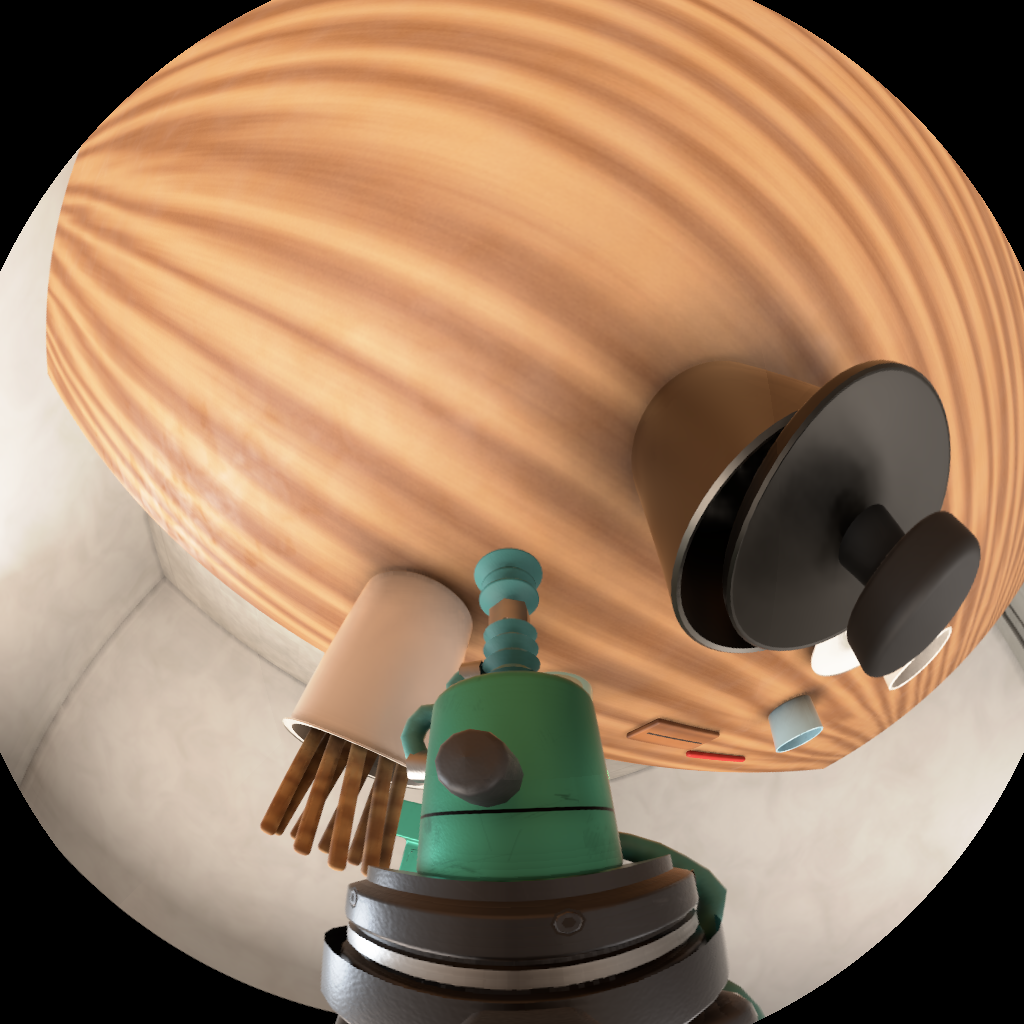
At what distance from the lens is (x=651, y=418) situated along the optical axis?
13.1 cm

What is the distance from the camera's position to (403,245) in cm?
11.8

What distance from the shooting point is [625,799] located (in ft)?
7.248

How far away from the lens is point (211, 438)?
0.185 meters

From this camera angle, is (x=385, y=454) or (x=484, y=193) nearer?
(x=484, y=193)

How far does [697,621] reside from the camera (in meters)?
0.108

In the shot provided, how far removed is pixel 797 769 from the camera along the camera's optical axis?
0.501m

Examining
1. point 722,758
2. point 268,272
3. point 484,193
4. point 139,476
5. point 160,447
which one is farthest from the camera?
point 722,758

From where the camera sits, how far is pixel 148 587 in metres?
1.658

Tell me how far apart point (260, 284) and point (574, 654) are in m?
0.331

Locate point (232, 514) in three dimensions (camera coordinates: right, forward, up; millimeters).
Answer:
(-237, 221, -2)

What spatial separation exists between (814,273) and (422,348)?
0.205 metres

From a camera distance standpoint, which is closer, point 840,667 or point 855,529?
point 855,529

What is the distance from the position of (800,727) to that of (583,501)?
1.295ft

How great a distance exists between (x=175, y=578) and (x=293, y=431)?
3210 mm

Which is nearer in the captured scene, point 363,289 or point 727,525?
point 363,289

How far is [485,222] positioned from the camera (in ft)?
0.362

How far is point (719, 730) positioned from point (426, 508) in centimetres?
44.1

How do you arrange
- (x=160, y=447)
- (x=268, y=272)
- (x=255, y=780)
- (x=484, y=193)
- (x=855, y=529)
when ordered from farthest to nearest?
(x=255, y=780)
(x=160, y=447)
(x=268, y=272)
(x=484, y=193)
(x=855, y=529)

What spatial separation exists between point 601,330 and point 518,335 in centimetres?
3.7

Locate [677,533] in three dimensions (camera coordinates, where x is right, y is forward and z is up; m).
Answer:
(0.046, 0.087, -0.006)

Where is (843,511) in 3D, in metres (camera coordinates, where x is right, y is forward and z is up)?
(0.092, 0.063, 0.000)

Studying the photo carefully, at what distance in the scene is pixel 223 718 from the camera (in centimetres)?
153.1
